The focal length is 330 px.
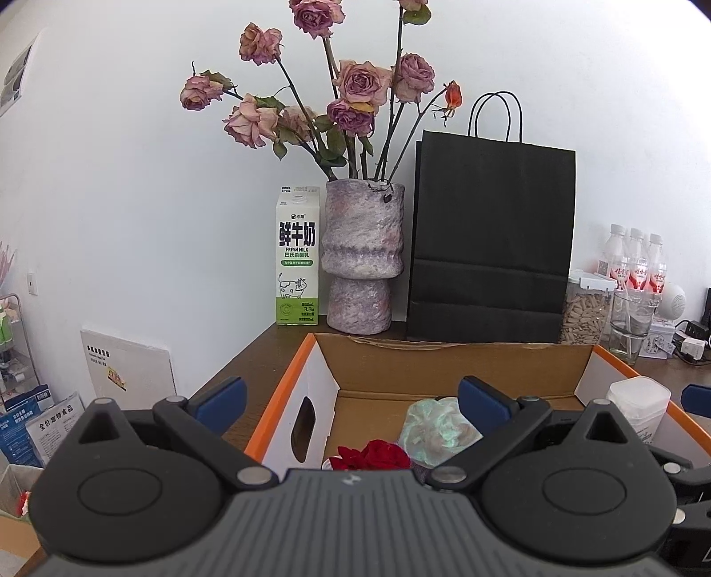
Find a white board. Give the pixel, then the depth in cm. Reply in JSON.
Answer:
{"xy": [129, 372], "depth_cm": 79.5}

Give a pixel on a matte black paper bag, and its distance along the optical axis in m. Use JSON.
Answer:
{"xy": [491, 243], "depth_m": 0.461}

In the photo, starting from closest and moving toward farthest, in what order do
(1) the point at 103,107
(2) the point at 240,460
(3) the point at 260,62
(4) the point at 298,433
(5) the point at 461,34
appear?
(2) the point at 240,460 → (4) the point at 298,433 → (3) the point at 260,62 → (5) the point at 461,34 → (1) the point at 103,107

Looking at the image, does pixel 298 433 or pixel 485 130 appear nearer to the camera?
pixel 298 433

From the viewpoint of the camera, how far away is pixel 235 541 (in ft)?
0.130

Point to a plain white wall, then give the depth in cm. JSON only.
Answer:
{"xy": [133, 177], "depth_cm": 65.4}

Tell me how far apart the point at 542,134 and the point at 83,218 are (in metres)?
1.165

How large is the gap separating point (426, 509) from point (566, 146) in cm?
67.4

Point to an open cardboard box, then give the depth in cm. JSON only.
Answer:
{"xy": [444, 368], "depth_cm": 32.8}

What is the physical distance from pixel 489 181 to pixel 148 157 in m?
0.737

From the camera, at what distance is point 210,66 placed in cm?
55.9

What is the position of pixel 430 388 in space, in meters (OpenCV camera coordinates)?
(0.082, 0.096, 0.336)

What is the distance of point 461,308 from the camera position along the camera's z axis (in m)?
0.486

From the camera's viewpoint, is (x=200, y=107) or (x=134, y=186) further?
(x=134, y=186)

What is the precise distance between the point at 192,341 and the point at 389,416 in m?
0.593

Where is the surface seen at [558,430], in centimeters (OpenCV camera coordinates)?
(6.0, 3.9, 7.8)

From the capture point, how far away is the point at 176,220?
66.0 cm

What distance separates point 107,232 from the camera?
2.315 ft

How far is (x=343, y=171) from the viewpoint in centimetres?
50.4

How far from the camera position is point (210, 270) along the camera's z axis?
673 millimetres

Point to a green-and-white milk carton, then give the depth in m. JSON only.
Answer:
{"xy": [298, 258], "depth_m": 0.530}

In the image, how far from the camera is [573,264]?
1.769 feet
